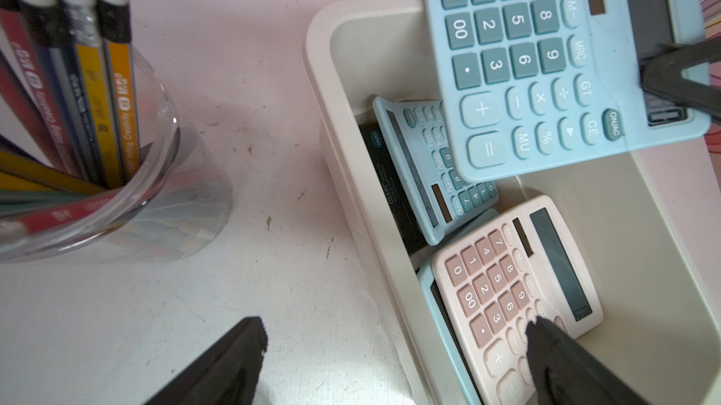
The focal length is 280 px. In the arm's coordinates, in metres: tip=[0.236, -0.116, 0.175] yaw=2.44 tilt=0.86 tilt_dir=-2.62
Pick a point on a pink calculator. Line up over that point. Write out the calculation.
Pink calculator: at (511, 289)
Spot straight below the gripper: (321, 298)
Gap right in the picture ≈ 0.139 m
Gap up in the picture ≈ 0.007 m
Picture right, in the arm's axes = (cos(yaw), sin(yaw)) = (cos(2.44), sin(2.44)) = (-0.764, 0.645)
Picture up, in the arm's axes = (-sin(yaw), cos(yaw)) = (-0.645, -0.764)
Move = gap right * picture right + gap up * picture up = 0.139 * (-0.764, 0.645) + 0.007 * (-0.645, -0.764) = (-0.111, 0.084) m
Goal = tip + move = (0.236, -0.116) + (-0.111, 0.084) = (0.125, -0.032) m
Length of the move = sqrt((-0.111)^2 + 0.084^2) = 0.139 m
Lined up before the move (within 0.02 m)? 0.139 >= 0.02, so no
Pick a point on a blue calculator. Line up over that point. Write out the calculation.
Blue calculator: at (533, 59)
Spot straight below the gripper: (321, 298)
Gap right in the picture ≈ 0.090 m
Gap up in the picture ≈ 0.131 m
Picture right, in the arm's axes = (cos(yaw), sin(yaw)) = (cos(2.44), sin(2.44)) = (-0.764, 0.645)
Picture up, in the arm's axes = (-sin(yaw), cos(yaw)) = (-0.645, -0.764)
Move = gap right * picture right + gap up * picture up = 0.090 * (-0.764, 0.645) + 0.131 * (-0.645, -0.764) = (-0.153, -0.042) m
Goal = tip + move = (0.236, -0.116) + (-0.153, -0.042) = (0.083, -0.158) m
Length of the move = sqrt((-0.153)^2 + (-0.042)^2) = 0.159 m
Lined up before the move (within 0.02 m)? 0.159 >= 0.02, so no
